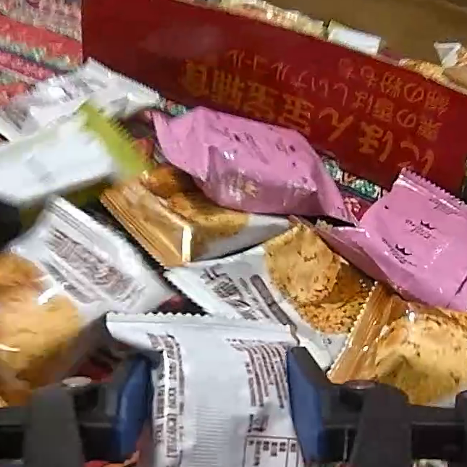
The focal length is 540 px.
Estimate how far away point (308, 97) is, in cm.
27.6
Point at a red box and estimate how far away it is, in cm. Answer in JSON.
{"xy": [368, 111], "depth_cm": 26.2}
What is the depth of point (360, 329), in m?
0.184
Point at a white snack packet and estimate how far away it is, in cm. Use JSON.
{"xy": [110, 91], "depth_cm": 29.5}
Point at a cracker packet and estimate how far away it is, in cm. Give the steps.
Position in the image: (247, 163)
Edge pixels: (157, 143), (337, 187)
Apparent size = sqrt((337 - 157)**2 + (187 - 143)**2) = 185 px
Actual size ~ 8.4 cm
Distance = focal length * actual size / apparent size = 540 * 8.4 / 185 = 24.5 cm
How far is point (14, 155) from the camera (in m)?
0.212
